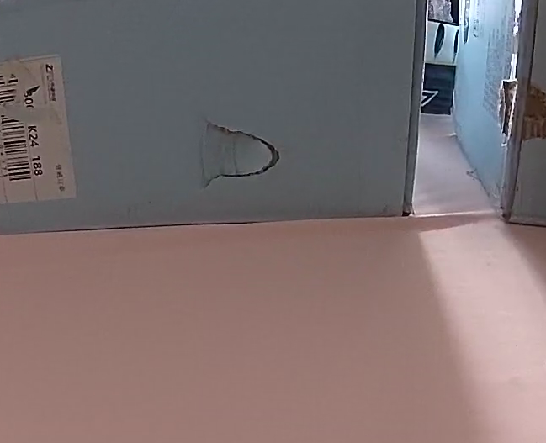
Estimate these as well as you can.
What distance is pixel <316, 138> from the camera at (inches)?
12.2 inches
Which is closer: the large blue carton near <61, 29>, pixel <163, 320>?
pixel <163, 320>
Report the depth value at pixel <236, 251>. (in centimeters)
29.6 centimeters
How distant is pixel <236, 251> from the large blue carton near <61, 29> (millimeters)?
141 millimeters
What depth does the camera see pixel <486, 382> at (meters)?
0.203 meters
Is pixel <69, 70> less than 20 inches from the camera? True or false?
true
